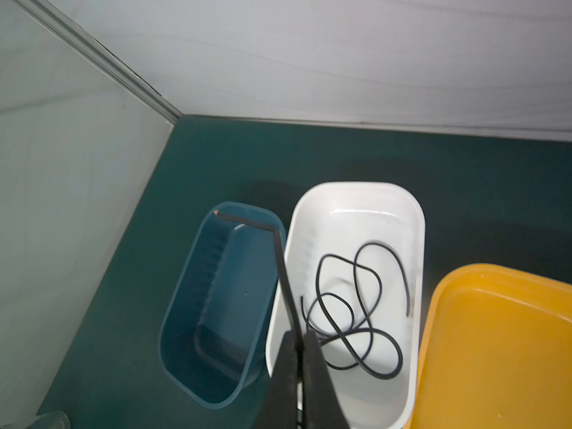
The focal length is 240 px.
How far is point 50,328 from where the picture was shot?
56.2 cm

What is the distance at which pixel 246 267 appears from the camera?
0.415 meters

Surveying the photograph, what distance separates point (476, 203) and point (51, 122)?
2.444 feet

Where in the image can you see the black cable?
[285, 282]

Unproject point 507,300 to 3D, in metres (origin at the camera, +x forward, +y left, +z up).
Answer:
(0.248, -0.240, -0.087)

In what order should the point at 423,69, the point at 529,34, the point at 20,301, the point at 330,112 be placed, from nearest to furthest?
the point at 529,34 < the point at 423,69 < the point at 330,112 < the point at 20,301

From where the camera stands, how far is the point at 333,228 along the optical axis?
36.1cm

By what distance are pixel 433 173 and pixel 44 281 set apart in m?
0.765

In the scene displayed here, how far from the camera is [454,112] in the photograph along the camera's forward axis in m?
0.323

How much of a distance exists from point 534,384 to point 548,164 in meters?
0.229

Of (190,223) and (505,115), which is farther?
(190,223)

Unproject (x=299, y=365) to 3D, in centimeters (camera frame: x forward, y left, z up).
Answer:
(7.8, -0.5, -4.5)

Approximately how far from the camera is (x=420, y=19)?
233 mm

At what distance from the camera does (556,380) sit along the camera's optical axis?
0.219 m

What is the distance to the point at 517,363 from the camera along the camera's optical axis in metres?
0.234

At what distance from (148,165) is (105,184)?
4.30 inches

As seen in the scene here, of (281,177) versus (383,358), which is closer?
(383,358)

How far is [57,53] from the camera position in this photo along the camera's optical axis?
478 mm
